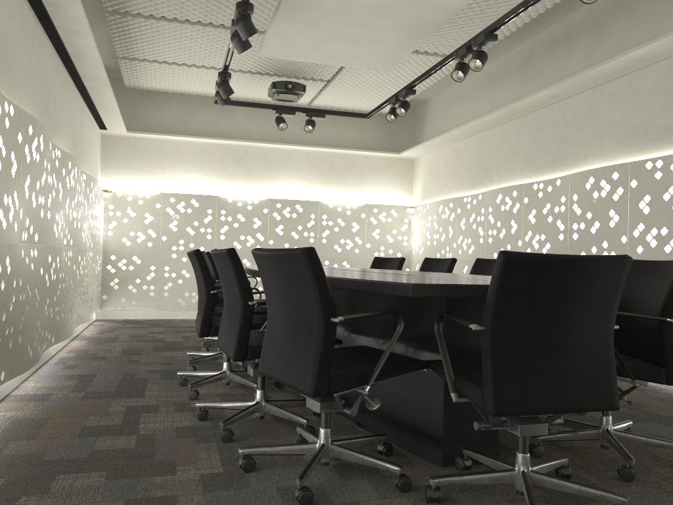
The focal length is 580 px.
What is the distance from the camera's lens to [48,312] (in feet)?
11.7

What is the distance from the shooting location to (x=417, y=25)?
11.6 ft

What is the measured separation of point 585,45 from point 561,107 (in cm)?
48

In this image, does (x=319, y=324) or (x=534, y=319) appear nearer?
(x=534, y=319)

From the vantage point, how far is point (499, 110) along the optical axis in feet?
16.3

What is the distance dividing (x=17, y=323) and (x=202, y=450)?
1.32 metres

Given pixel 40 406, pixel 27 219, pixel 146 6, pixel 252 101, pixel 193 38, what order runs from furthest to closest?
pixel 252 101 > pixel 193 38 > pixel 146 6 > pixel 27 219 > pixel 40 406

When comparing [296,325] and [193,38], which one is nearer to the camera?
[296,325]

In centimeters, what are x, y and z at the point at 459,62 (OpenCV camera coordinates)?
(78, -121, 372)

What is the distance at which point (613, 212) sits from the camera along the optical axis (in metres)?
4.03

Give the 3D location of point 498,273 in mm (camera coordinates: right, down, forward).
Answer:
(431, 57, 1550)

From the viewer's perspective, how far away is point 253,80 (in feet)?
19.2

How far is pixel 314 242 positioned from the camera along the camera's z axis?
6.90m

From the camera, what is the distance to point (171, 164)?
6598 mm

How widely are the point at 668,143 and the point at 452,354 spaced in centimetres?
247

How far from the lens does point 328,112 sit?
5392 mm

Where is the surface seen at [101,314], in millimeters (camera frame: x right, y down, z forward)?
(-2576, 681, 6389)

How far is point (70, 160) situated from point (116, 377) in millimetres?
1651

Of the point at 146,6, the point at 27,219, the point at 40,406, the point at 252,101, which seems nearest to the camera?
the point at 40,406

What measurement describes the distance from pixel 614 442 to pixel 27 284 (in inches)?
119

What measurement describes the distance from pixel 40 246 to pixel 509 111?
3749mm

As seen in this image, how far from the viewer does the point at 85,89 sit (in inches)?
183

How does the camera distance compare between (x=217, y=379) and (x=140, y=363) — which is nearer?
(x=217, y=379)
